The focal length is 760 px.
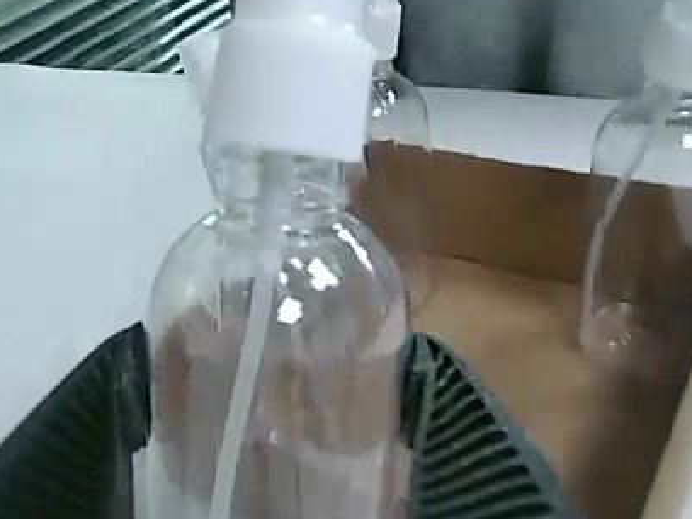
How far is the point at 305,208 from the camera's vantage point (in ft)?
0.381

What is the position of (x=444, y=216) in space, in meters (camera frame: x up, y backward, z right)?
(0.021, -0.373, 0.048)

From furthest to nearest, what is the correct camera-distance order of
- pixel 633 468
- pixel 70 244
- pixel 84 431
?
pixel 70 244, pixel 633 468, pixel 84 431

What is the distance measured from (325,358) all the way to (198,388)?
2.1 cm

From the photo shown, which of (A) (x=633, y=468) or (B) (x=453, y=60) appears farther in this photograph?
(B) (x=453, y=60)

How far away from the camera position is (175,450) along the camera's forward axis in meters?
0.128

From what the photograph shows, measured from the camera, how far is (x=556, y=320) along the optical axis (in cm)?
34.9

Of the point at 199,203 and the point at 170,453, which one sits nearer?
the point at 170,453

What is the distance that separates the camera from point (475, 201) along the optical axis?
1.187 feet

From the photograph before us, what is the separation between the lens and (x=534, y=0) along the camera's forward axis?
0.477 m

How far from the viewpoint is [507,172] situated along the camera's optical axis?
34.4 centimetres

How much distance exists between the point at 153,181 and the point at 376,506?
418mm

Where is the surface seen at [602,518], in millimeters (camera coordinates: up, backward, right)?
(-87, -266, 87)

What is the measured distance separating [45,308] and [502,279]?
0.237 metres

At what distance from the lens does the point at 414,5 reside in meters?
0.527

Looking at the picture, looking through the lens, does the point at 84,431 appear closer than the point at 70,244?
Yes

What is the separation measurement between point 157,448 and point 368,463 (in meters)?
0.036

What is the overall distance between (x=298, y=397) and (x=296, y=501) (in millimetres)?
20

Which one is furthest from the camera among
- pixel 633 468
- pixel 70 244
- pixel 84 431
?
pixel 70 244

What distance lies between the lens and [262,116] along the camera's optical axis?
110 mm

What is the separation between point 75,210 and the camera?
0.493m

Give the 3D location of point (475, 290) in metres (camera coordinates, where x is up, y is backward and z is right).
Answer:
(-0.015, -0.369, 0.061)

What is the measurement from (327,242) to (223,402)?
0.101 feet
